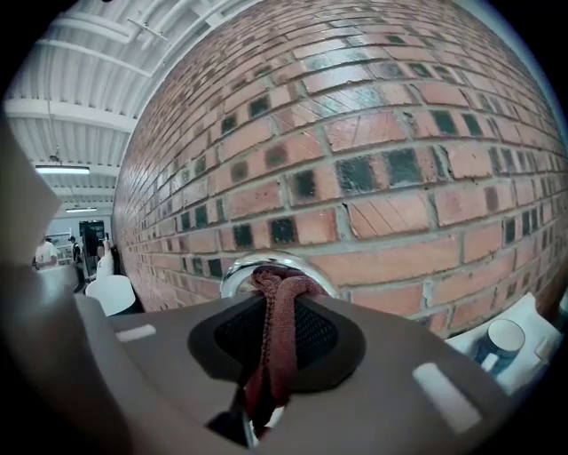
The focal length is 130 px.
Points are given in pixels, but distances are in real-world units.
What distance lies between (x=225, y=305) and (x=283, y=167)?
19.1 centimetres

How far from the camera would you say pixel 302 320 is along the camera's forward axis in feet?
0.268

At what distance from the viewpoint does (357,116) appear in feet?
0.484

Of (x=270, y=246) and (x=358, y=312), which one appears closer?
(x=358, y=312)

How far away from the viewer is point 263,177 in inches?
8.36

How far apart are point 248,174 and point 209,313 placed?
0.213 metres

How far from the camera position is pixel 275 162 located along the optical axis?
202 millimetres

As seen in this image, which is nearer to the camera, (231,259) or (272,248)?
(272,248)

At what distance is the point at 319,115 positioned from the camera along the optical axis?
16.8 cm

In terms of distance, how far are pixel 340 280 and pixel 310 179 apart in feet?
0.493

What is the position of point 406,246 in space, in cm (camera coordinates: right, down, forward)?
(16.3, 2.8, 13.8)

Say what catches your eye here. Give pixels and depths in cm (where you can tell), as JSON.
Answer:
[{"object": "faucet", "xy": [238, 271], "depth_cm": 13.4}, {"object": "cloth", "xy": [273, 331]}]

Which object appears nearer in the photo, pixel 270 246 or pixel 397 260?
pixel 397 260

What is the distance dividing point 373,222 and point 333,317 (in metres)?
0.141

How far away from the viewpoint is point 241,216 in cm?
23.5

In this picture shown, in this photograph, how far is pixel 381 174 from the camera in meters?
0.146

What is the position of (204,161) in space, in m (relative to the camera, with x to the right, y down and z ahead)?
(-0.184, -0.150, 0.270)

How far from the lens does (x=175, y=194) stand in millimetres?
333
